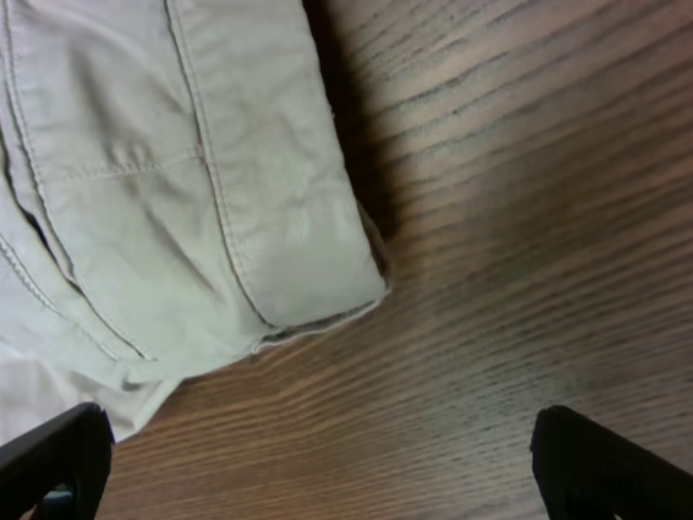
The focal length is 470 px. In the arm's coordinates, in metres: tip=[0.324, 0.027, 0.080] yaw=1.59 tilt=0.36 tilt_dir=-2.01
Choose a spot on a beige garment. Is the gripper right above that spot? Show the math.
Beige garment: pixel (130, 179)
Spot straight below the gripper: (397, 290)
Offset right in the picture ≈ -0.093 m
Offset up in the picture ≈ 0.041 m
Picture right, in the arm's axes = (cos(yaw), sin(yaw)) = (cos(1.59), sin(1.59)) = (-0.019, 1.000)
Picture up, in the arm's axes = (-sin(yaw), cos(yaw)) = (-1.000, -0.019)
Move = offset right × picture right + offset up × picture up = -0.093 × (-0.019, 1.000) + 0.041 × (-1.000, -0.019) = (-0.039, -0.094) m
Goal = tip + move = (0.324, 0.027) + (-0.039, -0.094) = (0.285, -0.067) m
Distance to move = √((-0.039)² + (-0.094)²) = 0.102 m
Lined up (within 0.02 m)? 0.102 ≥ 0.02, so no
